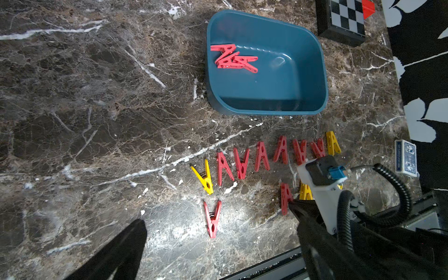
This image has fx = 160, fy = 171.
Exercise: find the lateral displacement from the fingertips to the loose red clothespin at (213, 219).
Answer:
Left: 0.4 inches.
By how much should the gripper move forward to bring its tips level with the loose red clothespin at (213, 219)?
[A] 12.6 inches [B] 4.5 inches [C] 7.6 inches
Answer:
[B]
